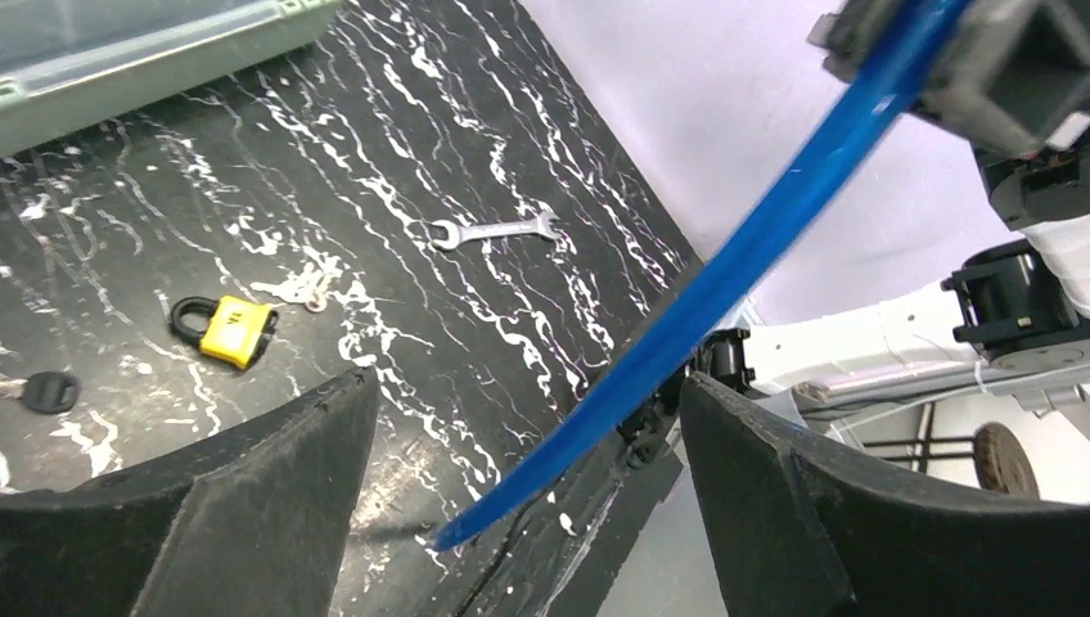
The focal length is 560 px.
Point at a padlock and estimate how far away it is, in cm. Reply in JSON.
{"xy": [232, 330], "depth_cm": 41.2}
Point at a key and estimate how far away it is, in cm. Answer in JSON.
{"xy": [309, 295], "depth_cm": 48.1}
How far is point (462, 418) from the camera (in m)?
0.535
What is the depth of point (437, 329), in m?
0.548
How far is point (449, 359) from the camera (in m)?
0.546
